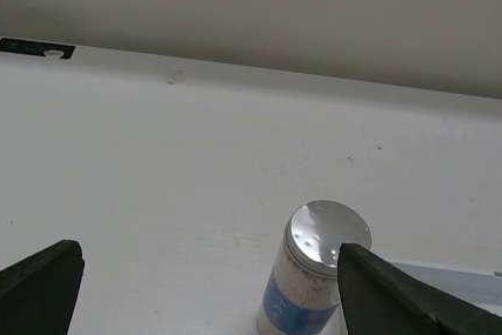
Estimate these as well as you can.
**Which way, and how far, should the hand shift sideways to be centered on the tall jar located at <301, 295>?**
right: 61 millimetres

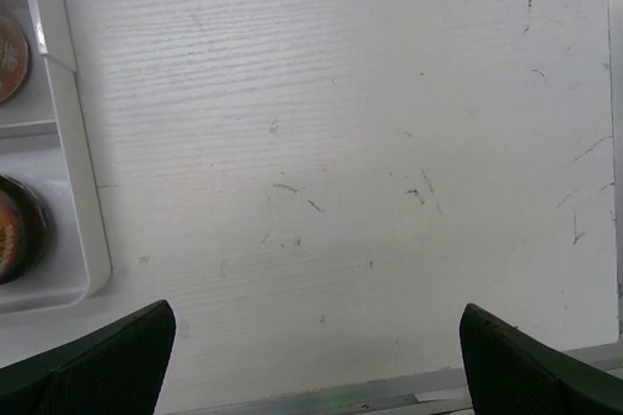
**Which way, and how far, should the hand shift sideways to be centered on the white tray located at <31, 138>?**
left: 180 millimetres

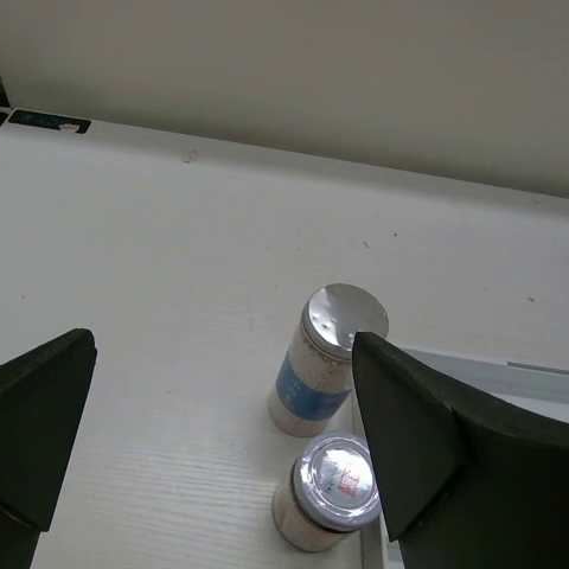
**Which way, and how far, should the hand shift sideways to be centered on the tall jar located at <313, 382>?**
right: 60 millimetres

